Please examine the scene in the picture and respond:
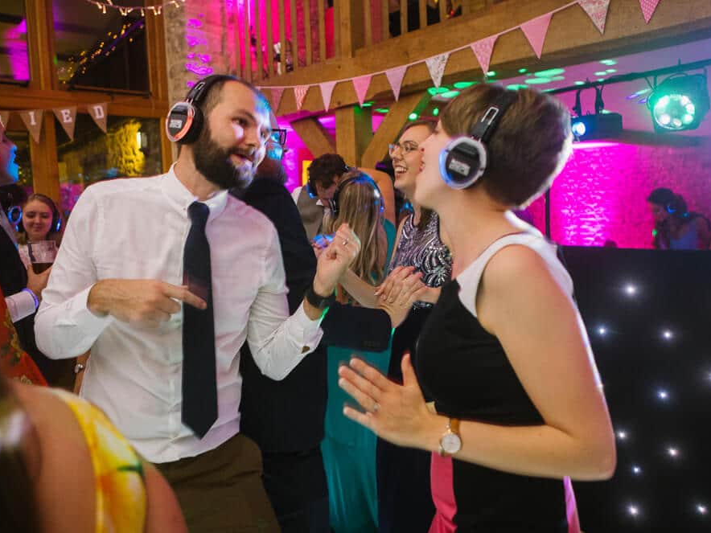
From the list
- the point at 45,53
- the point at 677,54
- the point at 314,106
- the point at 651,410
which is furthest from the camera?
the point at 45,53

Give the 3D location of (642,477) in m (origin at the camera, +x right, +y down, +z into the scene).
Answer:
(1.42, 1.05, 2.73)

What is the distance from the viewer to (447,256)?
2324 millimetres

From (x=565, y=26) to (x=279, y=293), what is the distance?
10.5ft

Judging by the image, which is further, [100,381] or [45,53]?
[45,53]

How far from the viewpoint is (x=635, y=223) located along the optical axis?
7.44m

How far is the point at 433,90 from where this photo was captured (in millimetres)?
4907

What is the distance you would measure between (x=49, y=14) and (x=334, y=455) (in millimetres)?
7696

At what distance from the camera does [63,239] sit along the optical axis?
1.49 m

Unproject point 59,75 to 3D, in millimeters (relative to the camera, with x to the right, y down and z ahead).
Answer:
(-4112, -2644, 7683)

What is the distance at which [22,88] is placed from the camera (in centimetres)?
732

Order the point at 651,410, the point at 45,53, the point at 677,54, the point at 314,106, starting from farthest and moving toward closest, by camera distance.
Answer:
the point at 45,53, the point at 314,106, the point at 677,54, the point at 651,410

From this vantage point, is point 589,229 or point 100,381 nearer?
point 100,381

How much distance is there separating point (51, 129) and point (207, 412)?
24.7ft

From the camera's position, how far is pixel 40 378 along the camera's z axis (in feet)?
6.41

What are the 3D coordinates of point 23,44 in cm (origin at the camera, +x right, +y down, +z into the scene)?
(-450, -301, 752)

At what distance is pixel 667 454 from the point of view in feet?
8.65

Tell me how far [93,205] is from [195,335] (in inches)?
18.0

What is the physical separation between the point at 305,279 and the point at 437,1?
5091 millimetres

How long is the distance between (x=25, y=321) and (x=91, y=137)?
20.4 ft

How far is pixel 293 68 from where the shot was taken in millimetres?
6402

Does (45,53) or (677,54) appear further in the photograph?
(45,53)

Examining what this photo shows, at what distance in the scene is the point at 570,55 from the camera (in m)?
3.89
